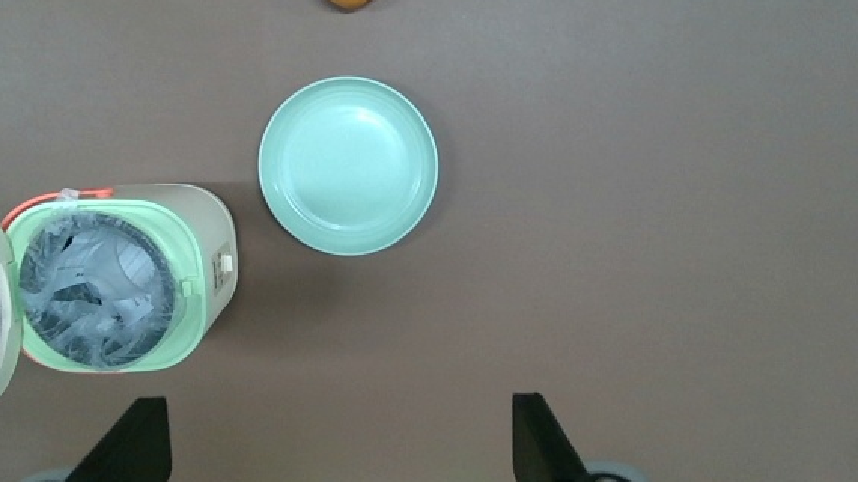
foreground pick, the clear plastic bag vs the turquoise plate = the clear plastic bag
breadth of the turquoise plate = 0.198 metres
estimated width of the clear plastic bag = 0.137 metres
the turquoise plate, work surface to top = 0.017 metres
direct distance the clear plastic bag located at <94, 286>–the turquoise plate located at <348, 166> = 0.287 metres
